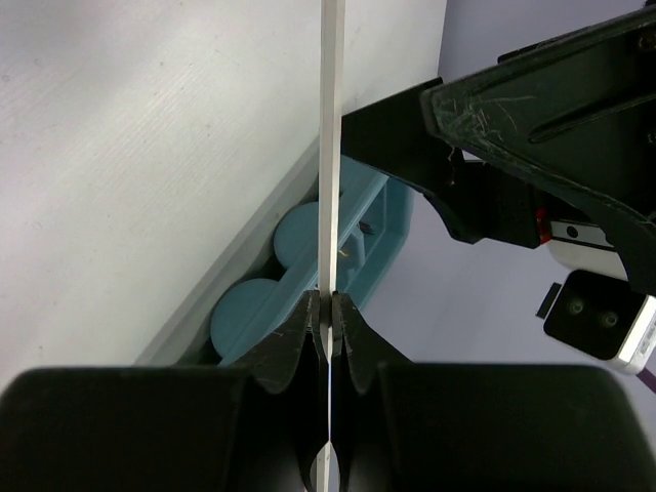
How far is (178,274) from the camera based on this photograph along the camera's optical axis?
14.89 inches

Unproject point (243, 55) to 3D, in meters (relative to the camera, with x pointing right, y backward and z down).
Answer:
(-0.066, -0.325, -0.153)

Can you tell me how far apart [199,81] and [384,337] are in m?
0.525

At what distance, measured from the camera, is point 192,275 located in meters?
0.397

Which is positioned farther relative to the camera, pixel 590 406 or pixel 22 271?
pixel 22 271

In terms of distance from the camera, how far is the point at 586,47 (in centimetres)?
11.8

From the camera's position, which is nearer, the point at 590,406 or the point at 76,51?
the point at 590,406

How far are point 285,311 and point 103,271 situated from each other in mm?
175

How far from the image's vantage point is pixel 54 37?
20.6 centimetres

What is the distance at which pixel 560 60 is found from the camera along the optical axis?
117 millimetres

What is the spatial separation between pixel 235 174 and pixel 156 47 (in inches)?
5.64

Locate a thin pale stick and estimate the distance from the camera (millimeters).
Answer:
(331, 123), 133 millimeters

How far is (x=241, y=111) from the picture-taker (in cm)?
35.2

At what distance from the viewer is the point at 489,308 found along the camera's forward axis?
2.277 ft

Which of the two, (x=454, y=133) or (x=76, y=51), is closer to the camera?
(x=454, y=133)

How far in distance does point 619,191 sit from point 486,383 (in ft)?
0.443

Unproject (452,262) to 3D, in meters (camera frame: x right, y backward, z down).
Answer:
(0.235, -0.742, 0.034)

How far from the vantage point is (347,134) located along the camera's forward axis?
0.650 feet
